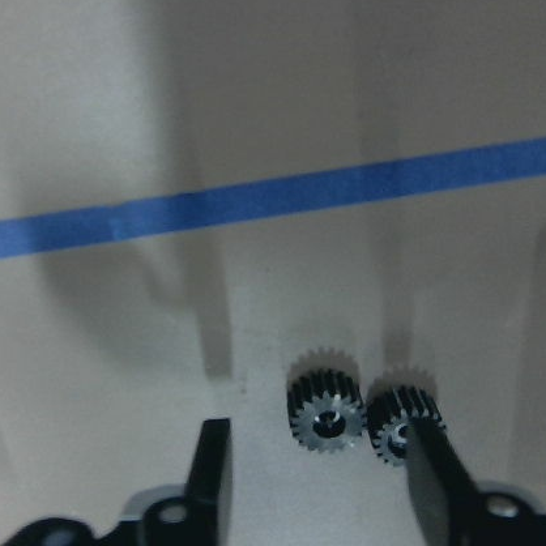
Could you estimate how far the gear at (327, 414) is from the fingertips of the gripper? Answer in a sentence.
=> I'd put it at 15mm.
